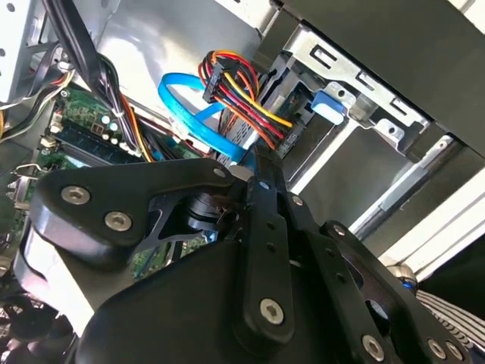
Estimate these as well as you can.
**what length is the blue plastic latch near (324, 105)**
1.8 centimetres

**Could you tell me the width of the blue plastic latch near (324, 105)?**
1.0 centimetres

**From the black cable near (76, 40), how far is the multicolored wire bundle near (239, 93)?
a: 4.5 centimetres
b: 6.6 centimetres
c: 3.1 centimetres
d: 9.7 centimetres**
d

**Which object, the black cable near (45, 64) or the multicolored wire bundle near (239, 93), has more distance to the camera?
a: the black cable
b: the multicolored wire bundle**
a

